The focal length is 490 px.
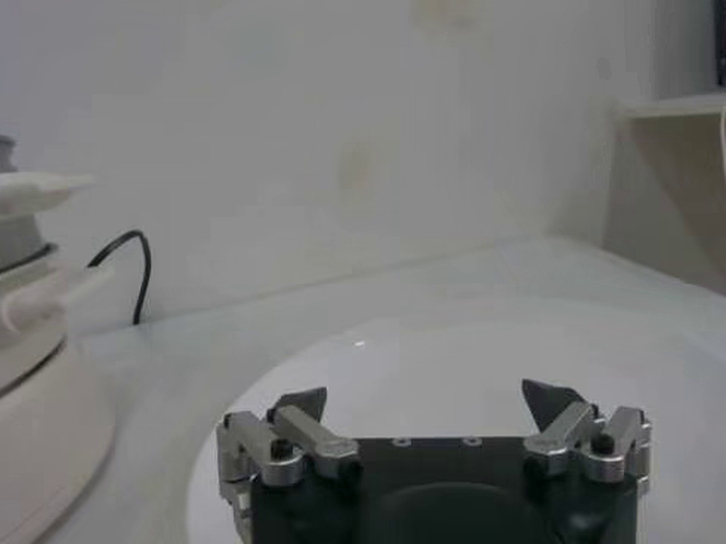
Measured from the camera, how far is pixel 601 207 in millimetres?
670

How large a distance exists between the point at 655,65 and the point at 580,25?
124 millimetres

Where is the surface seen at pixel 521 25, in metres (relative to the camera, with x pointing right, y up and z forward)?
(0.199, 0.309, 0.600)

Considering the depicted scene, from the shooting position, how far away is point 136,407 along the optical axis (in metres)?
0.430

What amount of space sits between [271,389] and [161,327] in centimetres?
32.6

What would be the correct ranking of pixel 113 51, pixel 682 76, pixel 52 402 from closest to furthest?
pixel 52 402, pixel 113 51, pixel 682 76

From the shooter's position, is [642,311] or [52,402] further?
[642,311]

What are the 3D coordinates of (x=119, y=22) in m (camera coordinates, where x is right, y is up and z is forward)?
(-0.270, 0.277, 0.568)

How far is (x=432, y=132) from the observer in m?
0.624

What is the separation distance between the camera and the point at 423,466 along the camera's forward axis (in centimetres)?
14.6

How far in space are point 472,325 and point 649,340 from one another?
13.4 centimetres

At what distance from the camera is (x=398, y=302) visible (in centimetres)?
53.8

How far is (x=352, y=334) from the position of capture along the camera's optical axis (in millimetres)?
404

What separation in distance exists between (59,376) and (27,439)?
4.6 cm

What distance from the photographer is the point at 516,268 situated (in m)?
0.566

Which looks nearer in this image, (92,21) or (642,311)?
(642,311)

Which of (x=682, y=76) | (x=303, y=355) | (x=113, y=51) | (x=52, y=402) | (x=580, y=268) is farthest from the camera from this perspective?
(x=682, y=76)

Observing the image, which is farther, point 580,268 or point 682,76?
point 682,76

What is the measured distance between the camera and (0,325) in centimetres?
26.0

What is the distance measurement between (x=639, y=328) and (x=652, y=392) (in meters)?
0.053

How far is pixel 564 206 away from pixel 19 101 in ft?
2.230

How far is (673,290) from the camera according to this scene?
42.0cm

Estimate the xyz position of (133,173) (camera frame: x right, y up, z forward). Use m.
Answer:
(-0.274, 0.118, 0.610)
